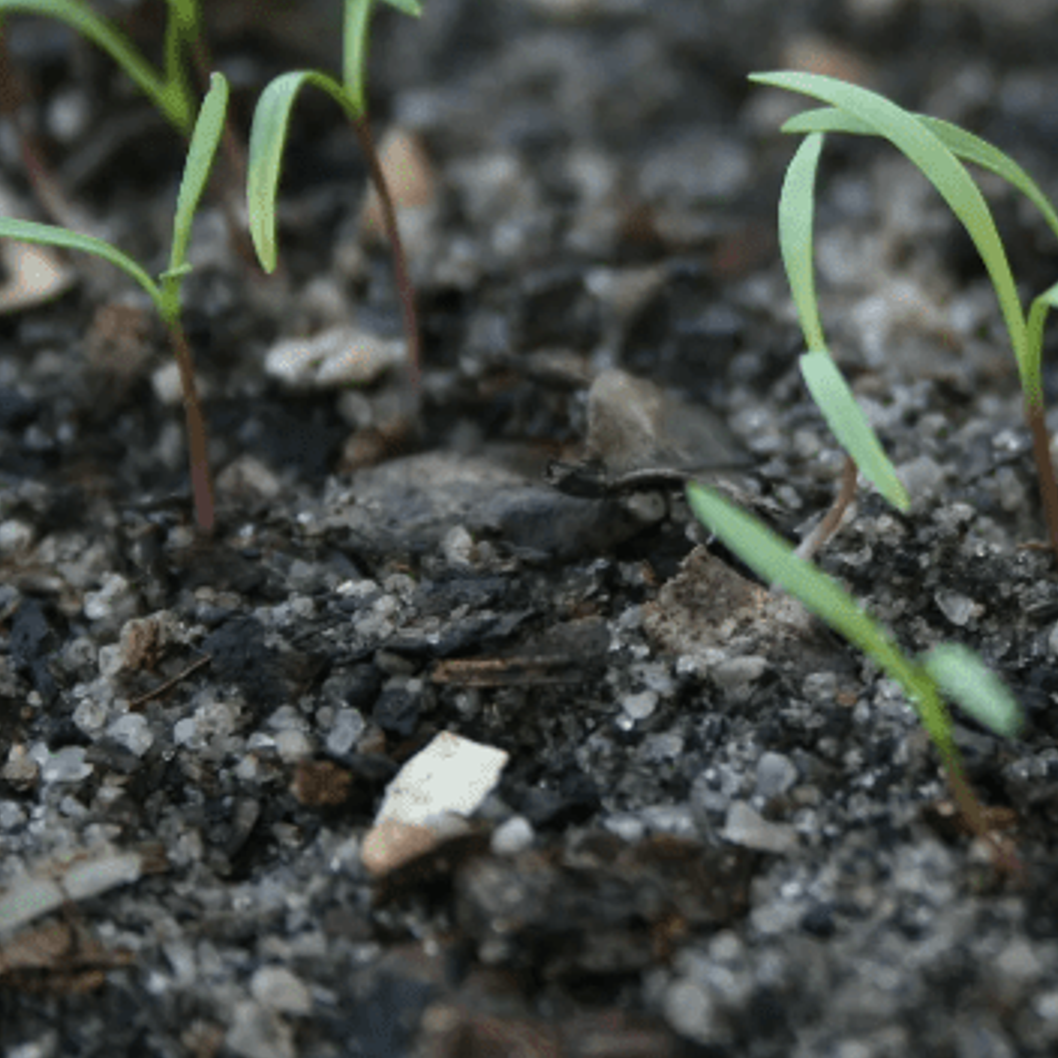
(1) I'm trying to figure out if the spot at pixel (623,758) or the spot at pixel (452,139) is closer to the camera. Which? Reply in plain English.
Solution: The spot at pixel (623,758).
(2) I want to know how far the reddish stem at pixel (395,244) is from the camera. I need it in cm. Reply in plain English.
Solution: 10.9 cm from the camera.
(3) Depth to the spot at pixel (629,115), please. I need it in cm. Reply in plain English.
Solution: About 12.9 cm from the camera.
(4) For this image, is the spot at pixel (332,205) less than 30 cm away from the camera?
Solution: Yes.
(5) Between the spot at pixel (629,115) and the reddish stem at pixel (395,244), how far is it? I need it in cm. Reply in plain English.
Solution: It comes to 2.2 cm.
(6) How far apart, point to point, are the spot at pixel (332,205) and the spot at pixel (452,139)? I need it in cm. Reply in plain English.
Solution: roughly 0.7 cm
